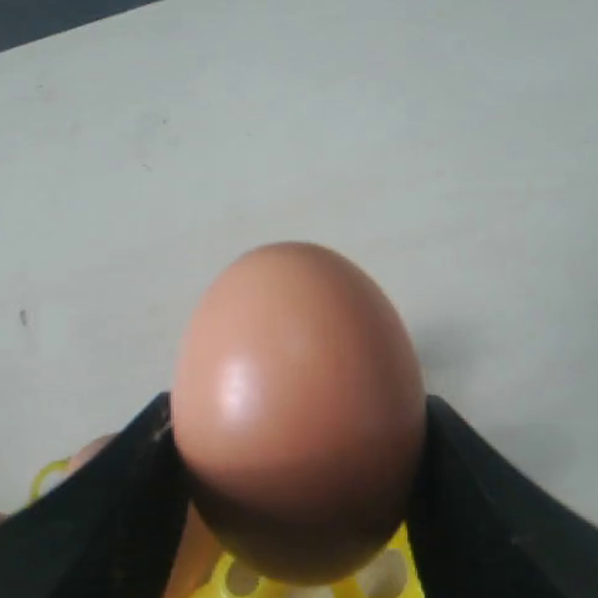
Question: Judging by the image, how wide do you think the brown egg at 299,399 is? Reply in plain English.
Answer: roughly 41 mm

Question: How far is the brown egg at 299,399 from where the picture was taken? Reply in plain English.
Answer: Maybe 88 mm.

